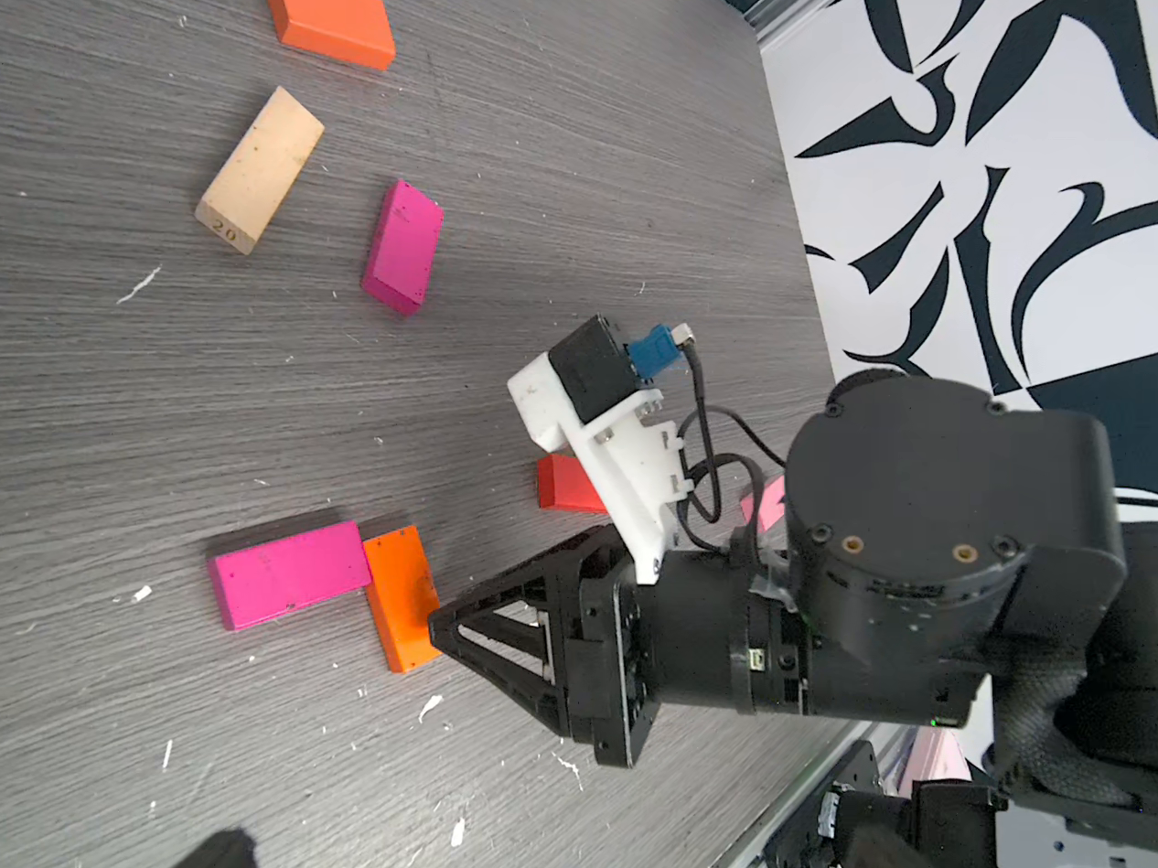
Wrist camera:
Does the orange block at pixel <402, 590> measure wider than 5 centimetres across? Write 1 for yes and 0 for no. -> 0
What's the depth to the orange block at pixel <402, 590>? (in centimeters) A rough figure will do. Write numbers in words. -> Twenty-nine centimetres.
How long is the orange block at pixel <402, 590> at its longest point? (in centimeters) A rough figure will do. Write numbers in words. -> Six centimetres.
